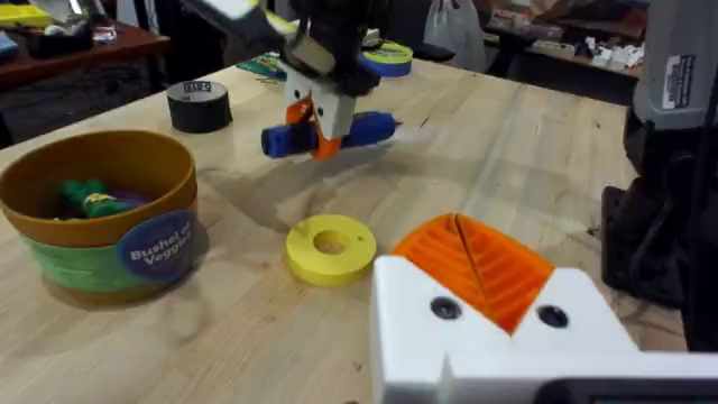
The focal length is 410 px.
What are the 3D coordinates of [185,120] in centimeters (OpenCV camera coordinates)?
(-24.0, -12.1, 57.6)

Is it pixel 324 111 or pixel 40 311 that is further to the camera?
pixel 324 111

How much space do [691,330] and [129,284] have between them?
0.474 m

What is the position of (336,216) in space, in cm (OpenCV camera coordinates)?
(-2.1, 1.0, 43.3)

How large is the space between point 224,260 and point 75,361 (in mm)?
136

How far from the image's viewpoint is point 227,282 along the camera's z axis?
367mm

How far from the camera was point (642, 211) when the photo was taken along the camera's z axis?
1.355 ft

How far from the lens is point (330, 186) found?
50.7 cm

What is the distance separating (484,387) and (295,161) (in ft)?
1.601

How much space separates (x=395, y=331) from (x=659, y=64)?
0.363m

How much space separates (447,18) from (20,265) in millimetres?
1642

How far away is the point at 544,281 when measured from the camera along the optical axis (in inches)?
4.94

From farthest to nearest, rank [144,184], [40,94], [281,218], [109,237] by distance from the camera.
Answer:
[40,94], [281,218], [144,184], [109,237]

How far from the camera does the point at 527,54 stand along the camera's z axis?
1957 millimetres

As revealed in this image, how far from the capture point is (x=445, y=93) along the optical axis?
2.645ft

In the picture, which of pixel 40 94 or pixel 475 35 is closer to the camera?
pixel 475 35

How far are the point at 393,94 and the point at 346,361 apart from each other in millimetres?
575

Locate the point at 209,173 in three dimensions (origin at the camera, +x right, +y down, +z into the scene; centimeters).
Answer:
(-18.2, -4.1, 50.7)

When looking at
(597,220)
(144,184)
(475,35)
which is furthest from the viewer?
(475,35)

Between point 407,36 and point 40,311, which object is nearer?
point 40,311

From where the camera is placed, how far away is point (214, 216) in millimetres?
441

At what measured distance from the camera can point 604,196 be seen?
1.689 feet

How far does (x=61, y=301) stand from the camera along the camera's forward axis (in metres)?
0.336
